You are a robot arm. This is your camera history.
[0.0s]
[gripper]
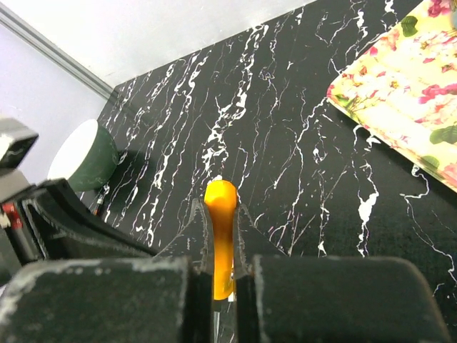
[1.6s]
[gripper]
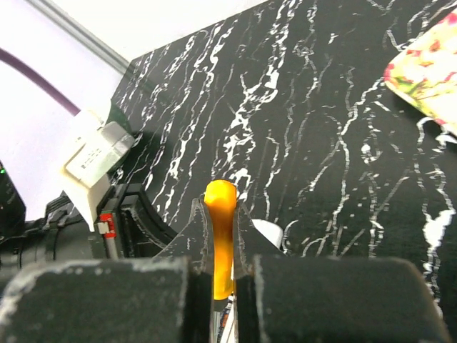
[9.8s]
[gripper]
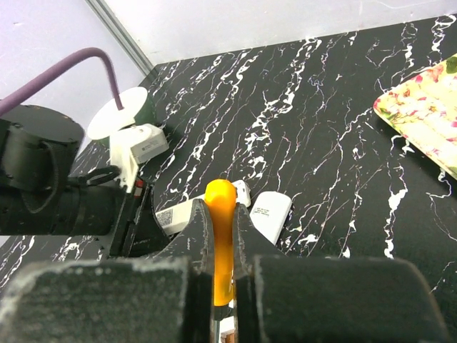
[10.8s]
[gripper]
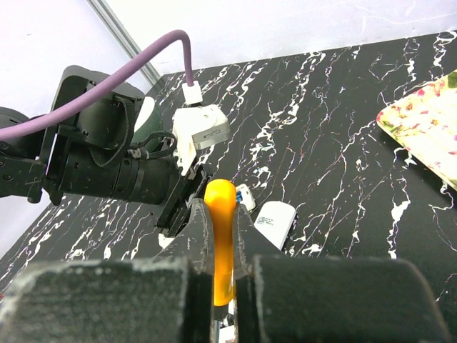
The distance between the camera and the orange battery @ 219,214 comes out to 131 millimeters.
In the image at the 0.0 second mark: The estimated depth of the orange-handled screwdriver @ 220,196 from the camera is 129 millimeters.
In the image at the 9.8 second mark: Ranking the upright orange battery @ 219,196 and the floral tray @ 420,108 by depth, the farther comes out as the floral tray.
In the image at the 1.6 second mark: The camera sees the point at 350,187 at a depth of 239 millimeters.
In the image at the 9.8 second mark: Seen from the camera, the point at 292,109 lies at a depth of 457 millimeters.
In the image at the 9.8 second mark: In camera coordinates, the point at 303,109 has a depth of 446 millimeters.
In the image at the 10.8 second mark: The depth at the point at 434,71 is 403 millimeters.
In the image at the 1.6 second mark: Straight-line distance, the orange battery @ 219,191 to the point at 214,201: 5 millimeters.
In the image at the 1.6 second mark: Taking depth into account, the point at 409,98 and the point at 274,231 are 157 millimeters apart.
